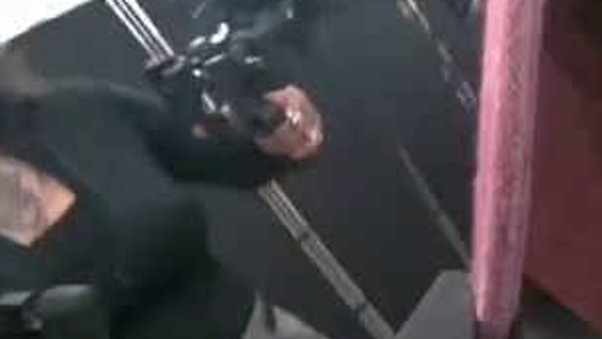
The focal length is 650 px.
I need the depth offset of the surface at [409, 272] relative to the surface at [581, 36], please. 2526 millimeters.
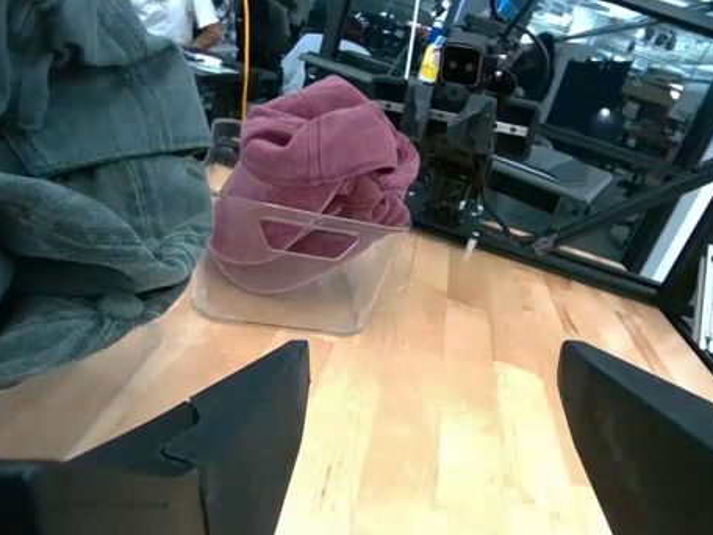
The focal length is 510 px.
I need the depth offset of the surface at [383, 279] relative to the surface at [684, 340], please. -93 millimeters.
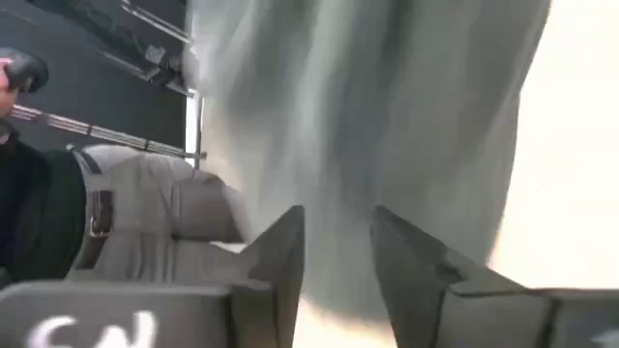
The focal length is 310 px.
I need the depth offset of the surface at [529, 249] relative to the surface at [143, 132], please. -2032 millimeters.
